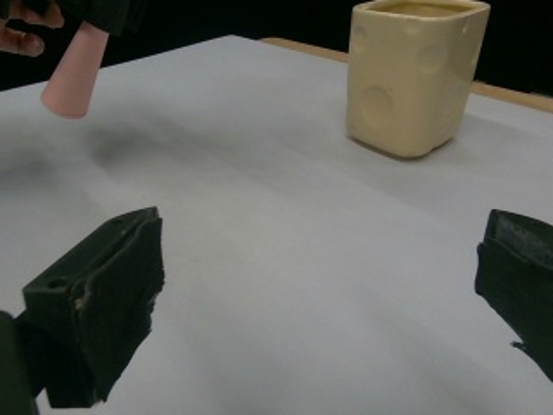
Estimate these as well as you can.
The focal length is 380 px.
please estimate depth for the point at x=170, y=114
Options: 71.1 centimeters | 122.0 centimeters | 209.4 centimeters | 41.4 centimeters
41.4 centimeters
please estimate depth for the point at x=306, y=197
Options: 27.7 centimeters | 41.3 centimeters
27.7 centimeters
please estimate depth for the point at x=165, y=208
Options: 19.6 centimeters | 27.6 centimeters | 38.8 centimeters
27.6 centimeters
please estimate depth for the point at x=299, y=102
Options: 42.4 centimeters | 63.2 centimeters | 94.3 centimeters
42.4 centimeters
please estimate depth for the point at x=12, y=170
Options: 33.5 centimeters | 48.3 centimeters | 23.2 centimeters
33.5 centimeters
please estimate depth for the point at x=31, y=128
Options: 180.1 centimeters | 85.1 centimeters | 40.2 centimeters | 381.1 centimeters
40.2 centimeters
